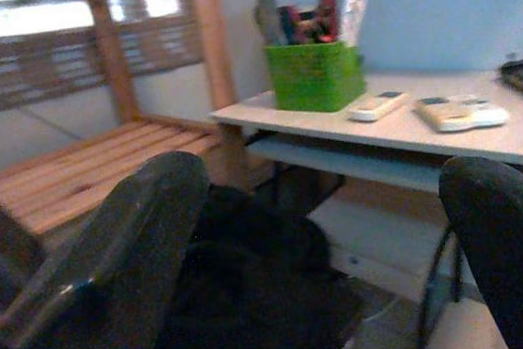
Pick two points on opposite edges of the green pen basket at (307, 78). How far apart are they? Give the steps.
True span ≈ 17.1 cm
Edge pixels: (272, 80), (362, 75)
Span in the image = √((362 - 272)² + (80 - 75)²) = 90 px
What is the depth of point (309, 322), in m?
0.48
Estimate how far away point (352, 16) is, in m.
0.67
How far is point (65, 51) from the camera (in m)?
0.92
